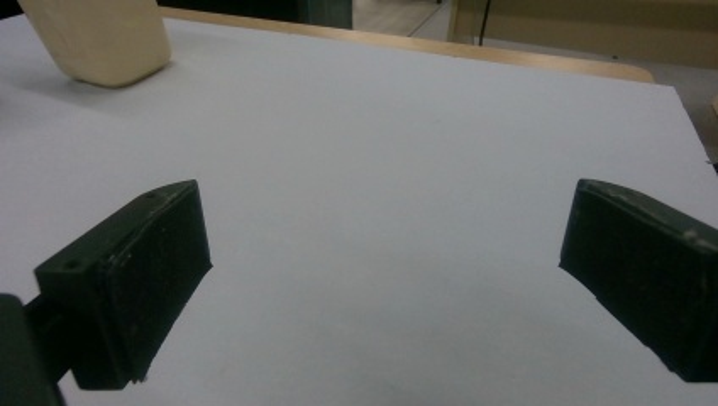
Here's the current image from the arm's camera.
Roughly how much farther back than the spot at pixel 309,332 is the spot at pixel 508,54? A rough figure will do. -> Around 280 mm, I think.
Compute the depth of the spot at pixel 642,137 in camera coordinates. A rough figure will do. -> Around 266 mm.
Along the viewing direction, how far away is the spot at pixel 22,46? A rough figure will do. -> Its depth is about 428 mm.
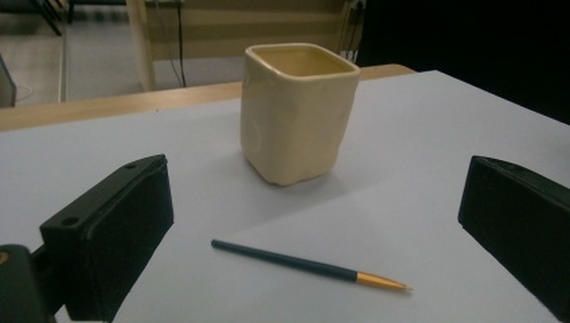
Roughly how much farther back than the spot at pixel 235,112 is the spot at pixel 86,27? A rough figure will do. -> Around 2470 mm, I think.
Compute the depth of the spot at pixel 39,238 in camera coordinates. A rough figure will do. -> Around 207 mm.
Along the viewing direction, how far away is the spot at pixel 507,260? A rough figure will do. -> Its depth is about 78 mm.
